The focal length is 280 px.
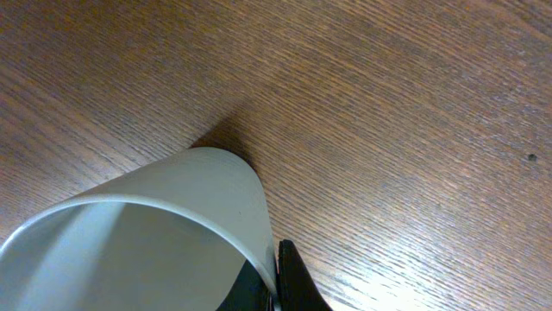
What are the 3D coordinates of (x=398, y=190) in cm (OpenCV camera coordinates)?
(6.2, 1.7, 14.3)

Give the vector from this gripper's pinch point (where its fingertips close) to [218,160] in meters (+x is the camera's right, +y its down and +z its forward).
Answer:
(-0.024, -0.032, 0.027)

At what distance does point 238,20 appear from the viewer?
127mm

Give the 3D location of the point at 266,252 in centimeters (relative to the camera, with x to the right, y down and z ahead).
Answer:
(-0.3, 2.7, 7.9)

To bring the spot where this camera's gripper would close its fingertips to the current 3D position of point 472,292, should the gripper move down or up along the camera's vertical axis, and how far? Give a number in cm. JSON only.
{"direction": "down", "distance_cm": 4.2}

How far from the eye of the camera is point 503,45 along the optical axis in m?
0.12

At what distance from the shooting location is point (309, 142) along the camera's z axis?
14.0cm

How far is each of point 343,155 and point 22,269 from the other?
0.13m

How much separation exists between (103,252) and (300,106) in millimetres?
105

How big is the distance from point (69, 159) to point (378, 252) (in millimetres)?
179

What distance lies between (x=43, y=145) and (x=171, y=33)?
98 mm

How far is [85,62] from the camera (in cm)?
13.9

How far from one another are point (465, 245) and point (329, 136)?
9.4 centimetres

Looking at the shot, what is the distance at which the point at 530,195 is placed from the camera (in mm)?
137

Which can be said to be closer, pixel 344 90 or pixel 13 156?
pixel 344 90

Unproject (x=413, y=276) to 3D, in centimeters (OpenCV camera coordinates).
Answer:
(7.6, 6.7, 15.5)

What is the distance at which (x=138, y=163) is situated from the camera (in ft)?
0.50

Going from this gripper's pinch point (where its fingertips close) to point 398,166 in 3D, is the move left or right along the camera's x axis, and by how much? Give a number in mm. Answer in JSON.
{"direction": "right", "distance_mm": 61}

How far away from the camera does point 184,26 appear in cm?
13.0

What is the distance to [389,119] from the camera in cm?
13.3

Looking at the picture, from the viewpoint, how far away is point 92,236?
107 mm

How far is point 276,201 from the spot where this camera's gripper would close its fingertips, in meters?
0.06

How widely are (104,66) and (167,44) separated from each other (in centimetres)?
3.5

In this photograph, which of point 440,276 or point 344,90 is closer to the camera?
point 344,90

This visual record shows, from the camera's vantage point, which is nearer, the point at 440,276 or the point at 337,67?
the point at 337,67
